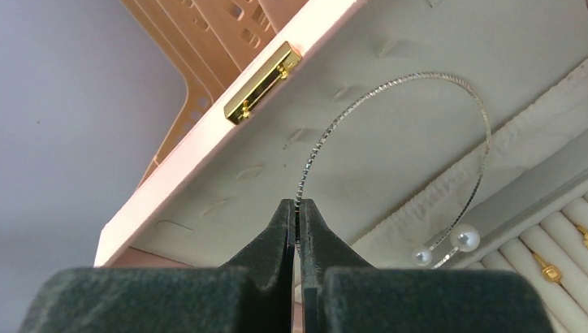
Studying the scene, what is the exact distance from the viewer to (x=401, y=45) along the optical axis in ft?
0.444

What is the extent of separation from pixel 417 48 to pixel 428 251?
0.139 meters

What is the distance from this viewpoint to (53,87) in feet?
1.351

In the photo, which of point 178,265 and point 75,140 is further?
point 75,140

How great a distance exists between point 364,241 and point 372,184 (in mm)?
44

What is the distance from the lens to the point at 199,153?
0.129 metres

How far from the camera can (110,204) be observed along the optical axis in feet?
1.715

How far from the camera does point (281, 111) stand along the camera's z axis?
5.52 inches

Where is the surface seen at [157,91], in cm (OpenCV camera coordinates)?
(-18.3, -10.1, 47.8)

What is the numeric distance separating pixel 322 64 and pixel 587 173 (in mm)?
168

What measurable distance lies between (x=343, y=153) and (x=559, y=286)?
0.146 metres

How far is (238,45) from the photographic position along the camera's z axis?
23.3 cm

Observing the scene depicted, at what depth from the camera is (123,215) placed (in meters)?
0.158

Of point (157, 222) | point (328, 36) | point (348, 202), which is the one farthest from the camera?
point (348, 202)

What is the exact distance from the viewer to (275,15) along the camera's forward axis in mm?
150

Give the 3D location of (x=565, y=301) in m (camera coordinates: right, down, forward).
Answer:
(0.147, 0.073, 0.185)

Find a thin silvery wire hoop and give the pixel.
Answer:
(436,74)

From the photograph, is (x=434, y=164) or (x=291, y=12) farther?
(x=434, y=164)
